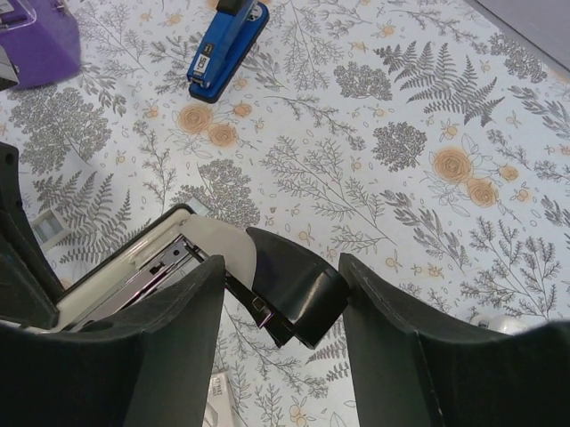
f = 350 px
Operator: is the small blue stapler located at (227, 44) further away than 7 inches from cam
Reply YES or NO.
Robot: YES.
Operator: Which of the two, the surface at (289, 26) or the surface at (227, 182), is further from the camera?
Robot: The surface at (289, 26).
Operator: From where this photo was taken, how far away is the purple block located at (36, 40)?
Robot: 15 inches.
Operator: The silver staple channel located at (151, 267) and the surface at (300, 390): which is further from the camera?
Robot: The surface at (300, 390).
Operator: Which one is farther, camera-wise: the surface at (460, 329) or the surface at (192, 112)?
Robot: The surface at (192, 112).
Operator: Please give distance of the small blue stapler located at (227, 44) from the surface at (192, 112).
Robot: 3 inches.
